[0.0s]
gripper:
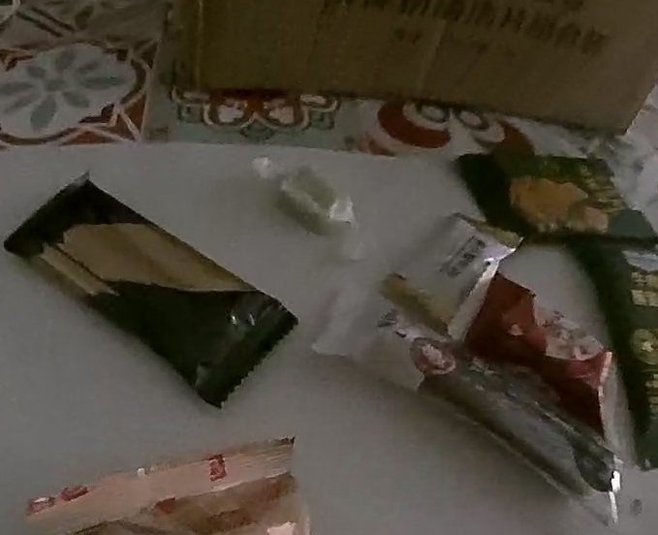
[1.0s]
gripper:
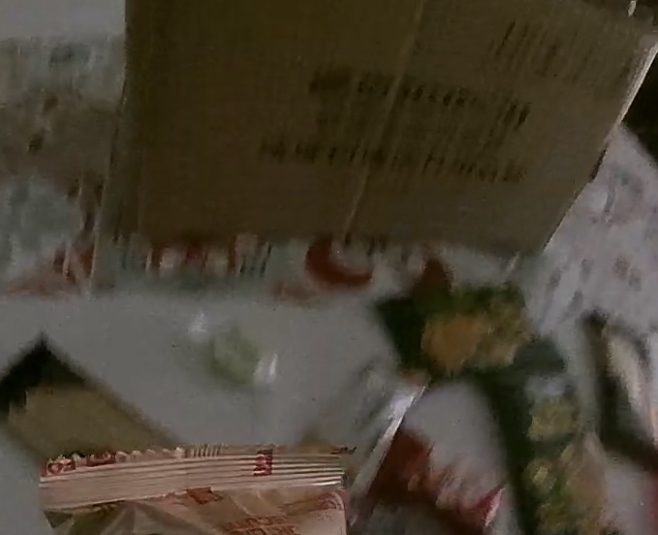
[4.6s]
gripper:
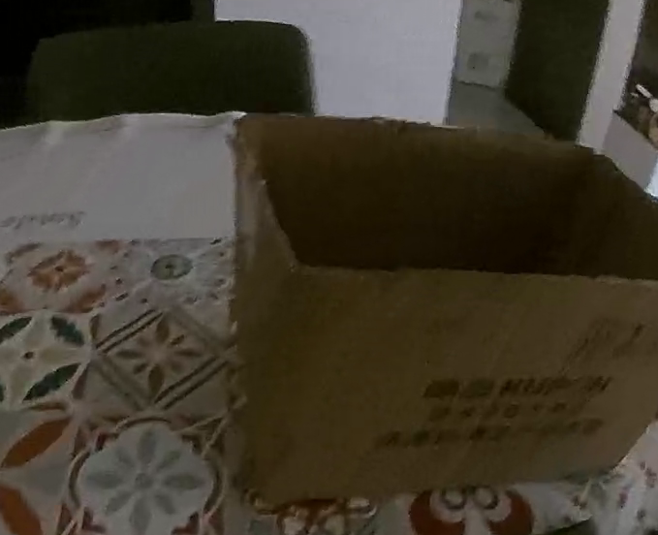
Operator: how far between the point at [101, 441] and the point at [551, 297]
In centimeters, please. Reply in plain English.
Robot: Somewhere around 24.7 cm.
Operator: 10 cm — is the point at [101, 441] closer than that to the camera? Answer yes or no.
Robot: No
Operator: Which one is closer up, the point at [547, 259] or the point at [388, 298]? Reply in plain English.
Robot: The point at [388, 298] is in front.
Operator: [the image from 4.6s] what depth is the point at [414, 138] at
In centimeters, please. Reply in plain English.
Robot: Around 33.4 cm.
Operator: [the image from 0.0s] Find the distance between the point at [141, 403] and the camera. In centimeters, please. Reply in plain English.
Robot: Depth: 15.2 cm.
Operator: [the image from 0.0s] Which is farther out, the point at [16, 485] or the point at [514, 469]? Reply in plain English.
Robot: It's the point at [514, 469].
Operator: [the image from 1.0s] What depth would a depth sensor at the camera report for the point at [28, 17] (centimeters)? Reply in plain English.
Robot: Around 45.1 cm.
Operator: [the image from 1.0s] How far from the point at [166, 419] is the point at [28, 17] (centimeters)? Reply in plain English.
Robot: ~42.4 cm
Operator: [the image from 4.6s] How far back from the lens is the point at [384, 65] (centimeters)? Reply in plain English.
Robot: About 146.7 cm from the camera.
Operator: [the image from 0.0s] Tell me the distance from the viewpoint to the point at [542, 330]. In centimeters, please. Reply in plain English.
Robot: Depth: 17.2 cm.
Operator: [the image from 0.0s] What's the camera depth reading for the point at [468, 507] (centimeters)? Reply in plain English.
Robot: 15.0 cm.
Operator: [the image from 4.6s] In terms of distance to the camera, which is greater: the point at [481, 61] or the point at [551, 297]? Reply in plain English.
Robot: The point at [481, 61], by depth.
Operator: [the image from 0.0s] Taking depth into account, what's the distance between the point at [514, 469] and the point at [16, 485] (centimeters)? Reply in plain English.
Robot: Around 13.8 cm, point to point.
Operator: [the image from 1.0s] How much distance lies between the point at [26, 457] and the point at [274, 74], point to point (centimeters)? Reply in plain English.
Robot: The distance is about 16.8 cm.
